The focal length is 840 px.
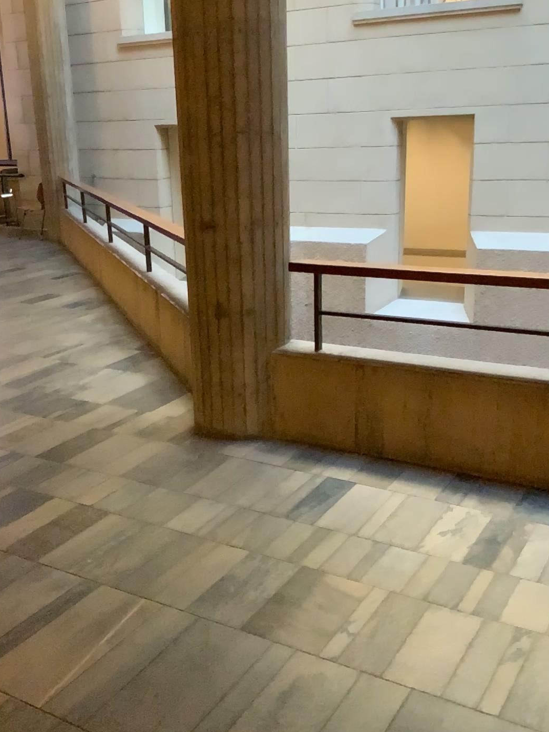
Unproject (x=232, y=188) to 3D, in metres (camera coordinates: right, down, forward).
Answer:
(-0.20, -0.84, 3.96)

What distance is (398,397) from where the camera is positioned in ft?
13.1

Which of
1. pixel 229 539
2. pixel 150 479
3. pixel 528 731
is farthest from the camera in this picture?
pixel 150 479

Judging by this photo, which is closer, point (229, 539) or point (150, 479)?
point (229, 539)

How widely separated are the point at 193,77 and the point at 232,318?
1.15m

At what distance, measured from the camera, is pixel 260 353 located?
4.21m

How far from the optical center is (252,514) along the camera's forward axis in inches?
139

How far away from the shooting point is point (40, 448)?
426cm

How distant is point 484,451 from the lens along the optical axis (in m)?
3.82

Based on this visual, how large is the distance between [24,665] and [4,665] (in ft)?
0.20

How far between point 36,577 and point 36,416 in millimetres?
1783

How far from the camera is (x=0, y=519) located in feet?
11.5

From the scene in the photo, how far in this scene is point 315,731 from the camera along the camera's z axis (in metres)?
2.27

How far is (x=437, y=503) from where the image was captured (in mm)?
3611

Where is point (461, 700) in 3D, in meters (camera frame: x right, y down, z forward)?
(0.53, 0.95, 2.40)

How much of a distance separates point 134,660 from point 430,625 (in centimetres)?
96

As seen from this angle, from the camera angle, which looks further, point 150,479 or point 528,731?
point 150,479

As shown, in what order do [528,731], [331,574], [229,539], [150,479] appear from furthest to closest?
[150,479] → [229,539] → [331,574] → [528,731]

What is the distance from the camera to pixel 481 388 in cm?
380

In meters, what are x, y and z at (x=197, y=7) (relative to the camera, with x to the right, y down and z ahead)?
(-0.35, -1.62, 3.77)

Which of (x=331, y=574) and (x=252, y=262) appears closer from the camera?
(x=331, y=574)

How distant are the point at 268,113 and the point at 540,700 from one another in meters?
2.75

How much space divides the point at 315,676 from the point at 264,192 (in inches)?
91.7
